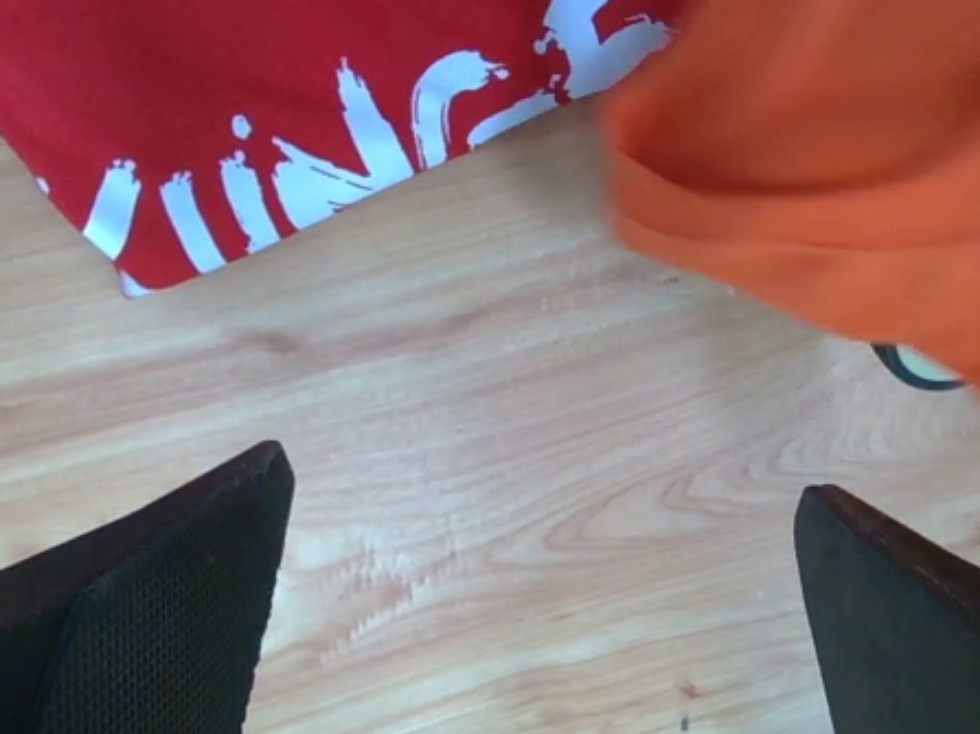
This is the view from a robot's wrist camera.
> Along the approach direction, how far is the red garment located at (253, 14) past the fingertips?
0.147 m
